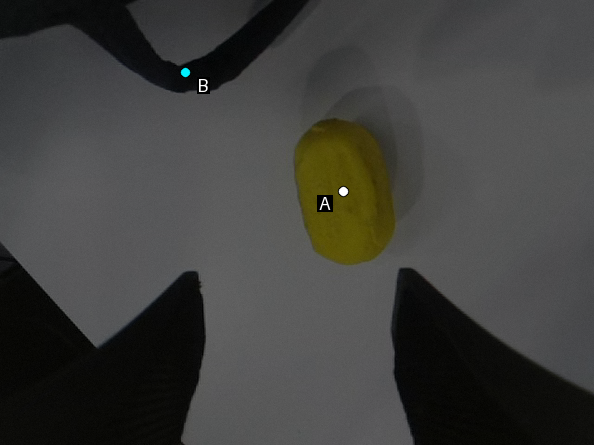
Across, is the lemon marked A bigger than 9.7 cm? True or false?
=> False
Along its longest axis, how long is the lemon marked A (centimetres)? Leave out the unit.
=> 6.6
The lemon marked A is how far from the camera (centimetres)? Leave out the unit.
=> 19.4
